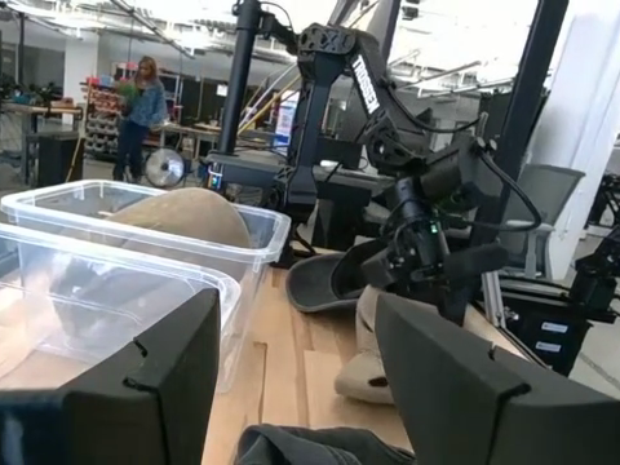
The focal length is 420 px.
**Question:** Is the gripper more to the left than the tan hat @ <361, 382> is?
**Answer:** Yes

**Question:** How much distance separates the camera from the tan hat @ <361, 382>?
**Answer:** 363 millimeters

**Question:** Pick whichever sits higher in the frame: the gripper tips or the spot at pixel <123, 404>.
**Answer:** The gripper tips

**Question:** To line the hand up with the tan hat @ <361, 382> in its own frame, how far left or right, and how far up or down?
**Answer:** Right 72 millimeters / down 190 millimeters

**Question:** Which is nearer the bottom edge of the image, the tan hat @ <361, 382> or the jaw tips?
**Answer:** The tan hat @ <361, 382>

